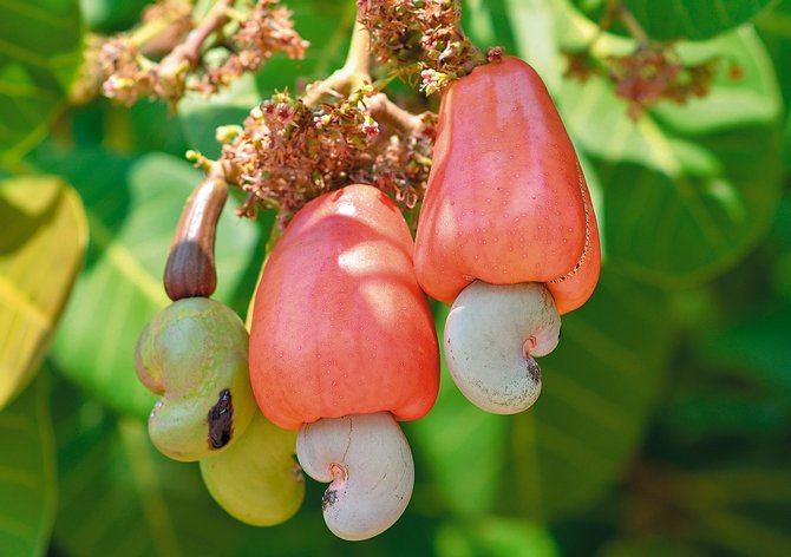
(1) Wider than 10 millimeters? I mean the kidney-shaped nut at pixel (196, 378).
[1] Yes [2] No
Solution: [1] Yes
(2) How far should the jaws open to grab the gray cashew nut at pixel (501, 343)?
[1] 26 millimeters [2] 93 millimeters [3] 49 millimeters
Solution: [1] 26 millimeters
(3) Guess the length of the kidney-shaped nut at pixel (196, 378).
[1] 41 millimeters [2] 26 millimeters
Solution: [1] 41 millimeters
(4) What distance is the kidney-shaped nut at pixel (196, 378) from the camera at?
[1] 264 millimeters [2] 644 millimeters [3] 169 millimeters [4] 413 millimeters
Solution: [4] 413 millimeters
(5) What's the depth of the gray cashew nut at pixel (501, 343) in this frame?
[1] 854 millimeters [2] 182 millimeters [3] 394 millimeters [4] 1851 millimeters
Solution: [3] 394 millimeters
